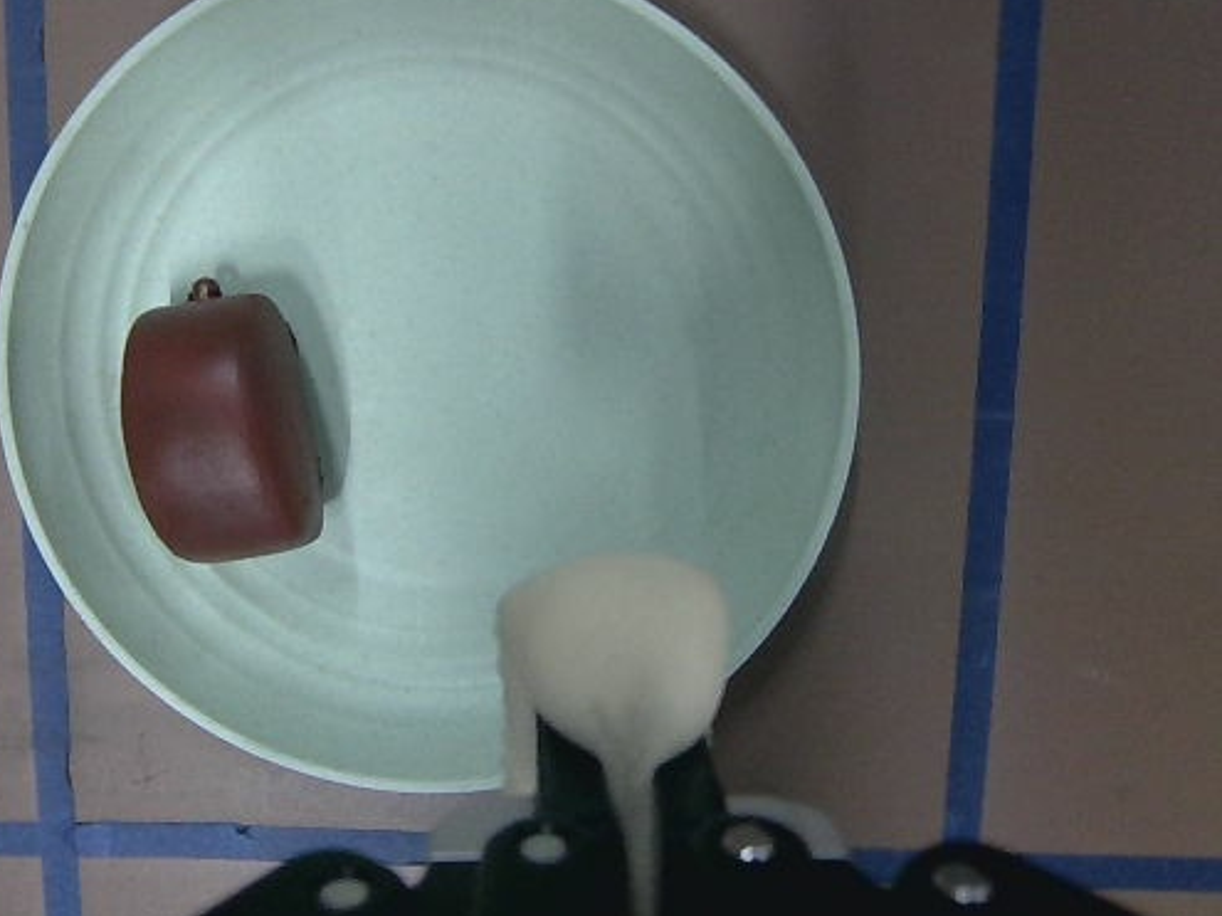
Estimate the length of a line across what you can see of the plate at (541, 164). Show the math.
Physical size: about 19.6 cm
Edges: (41, 548), (801, 163)
Size in the image = sqrt((801 - 41)^2 + (548 - 163)^2) = 852 px
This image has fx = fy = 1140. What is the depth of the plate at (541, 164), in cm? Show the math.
Depth = focal length * physical size / size in the image = 1140 * 19.6 / 852 = 26.2 cm
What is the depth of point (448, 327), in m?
0.281
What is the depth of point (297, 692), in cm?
28.6
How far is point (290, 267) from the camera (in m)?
0.280
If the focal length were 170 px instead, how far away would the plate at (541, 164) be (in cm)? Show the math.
Depth = focal length * physical size / size in the image = 170 * 19.6 / 852 = 3.9 cm
